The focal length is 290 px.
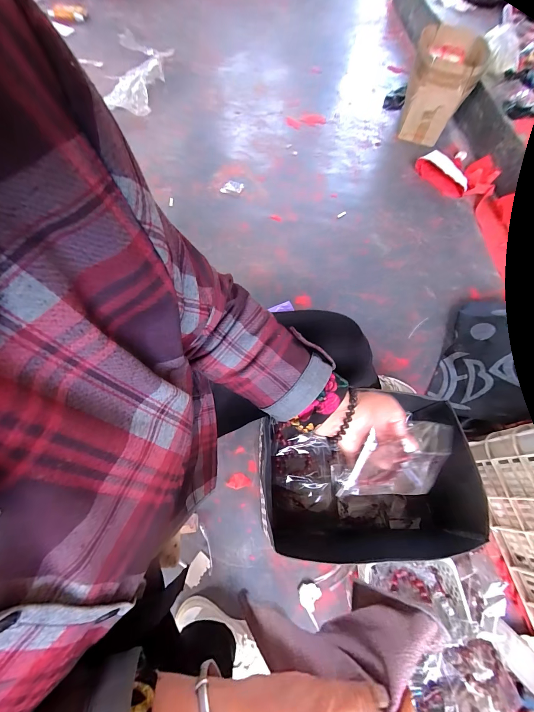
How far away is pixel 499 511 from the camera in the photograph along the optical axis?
0.687 meters

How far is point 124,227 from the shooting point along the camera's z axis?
14.4 cm

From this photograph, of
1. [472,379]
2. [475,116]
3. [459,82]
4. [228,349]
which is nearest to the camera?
[228,349]

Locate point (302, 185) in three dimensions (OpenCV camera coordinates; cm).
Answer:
(13.5, -65.2, 112.4)

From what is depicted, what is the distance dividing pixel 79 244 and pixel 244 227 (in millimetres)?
1028

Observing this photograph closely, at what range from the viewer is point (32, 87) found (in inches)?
4.43

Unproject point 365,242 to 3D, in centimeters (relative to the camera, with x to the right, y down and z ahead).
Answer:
(35.4, -40.6, 105.5)

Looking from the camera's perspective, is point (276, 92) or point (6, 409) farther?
point (276, 92)

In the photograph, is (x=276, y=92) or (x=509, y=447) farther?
(x=276, y=92)

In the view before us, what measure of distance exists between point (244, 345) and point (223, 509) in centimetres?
54.9

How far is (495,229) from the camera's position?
3.620 feet

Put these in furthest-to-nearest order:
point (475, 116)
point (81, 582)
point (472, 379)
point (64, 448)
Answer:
point (475, 116), point (472, 379), point (81, 582), point (64, 448)

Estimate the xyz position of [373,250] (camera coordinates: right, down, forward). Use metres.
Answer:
(0.377, -0.373, 1.045)

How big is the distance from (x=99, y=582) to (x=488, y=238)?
142.5 centimetres

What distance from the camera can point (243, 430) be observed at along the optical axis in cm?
76.7

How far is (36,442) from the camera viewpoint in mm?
136

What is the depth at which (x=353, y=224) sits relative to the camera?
3.571 feet

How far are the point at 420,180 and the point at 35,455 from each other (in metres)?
1.469

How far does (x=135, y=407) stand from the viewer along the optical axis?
19.6cm

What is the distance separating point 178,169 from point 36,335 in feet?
4.541

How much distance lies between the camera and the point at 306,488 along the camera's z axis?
0.693m

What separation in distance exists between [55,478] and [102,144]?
0.522ft
